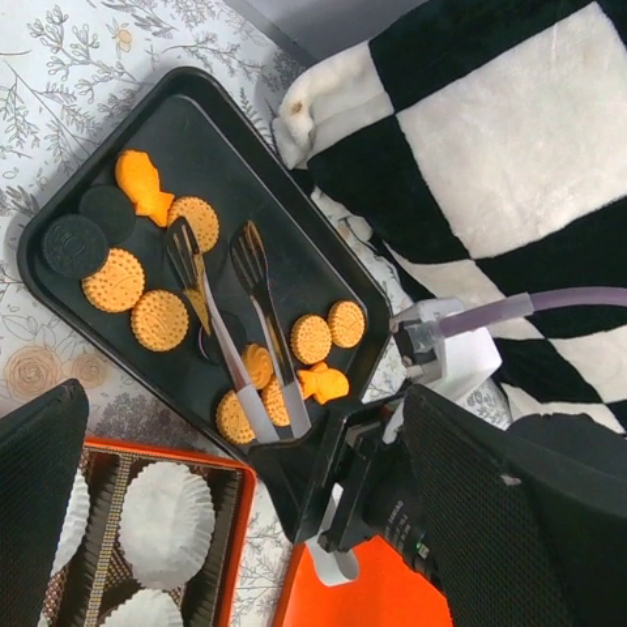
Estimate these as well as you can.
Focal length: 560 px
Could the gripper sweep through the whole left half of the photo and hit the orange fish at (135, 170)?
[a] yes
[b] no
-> a
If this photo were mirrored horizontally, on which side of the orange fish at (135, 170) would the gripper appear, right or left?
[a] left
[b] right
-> a
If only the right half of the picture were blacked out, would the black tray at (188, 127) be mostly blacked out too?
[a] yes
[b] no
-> b
